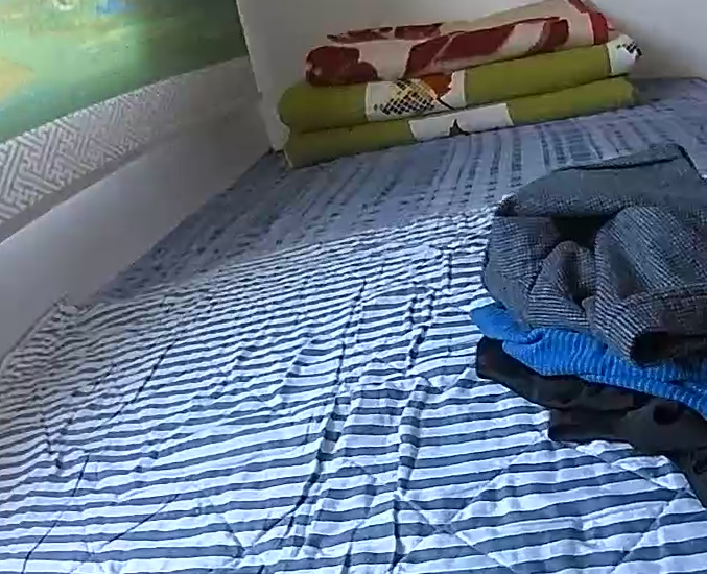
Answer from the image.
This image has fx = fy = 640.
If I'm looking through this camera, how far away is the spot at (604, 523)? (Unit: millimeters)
Estimated at 321mm.
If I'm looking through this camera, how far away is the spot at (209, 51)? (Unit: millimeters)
Estimated at 1707mm.
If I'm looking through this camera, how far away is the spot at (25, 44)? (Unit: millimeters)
Estimated at 1042mm.
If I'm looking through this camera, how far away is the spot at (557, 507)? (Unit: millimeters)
Estimated at 341mm.
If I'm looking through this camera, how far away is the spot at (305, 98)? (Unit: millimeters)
Estimated at 1567mm.
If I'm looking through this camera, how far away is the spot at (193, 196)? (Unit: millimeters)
Estimated at 1615mm.
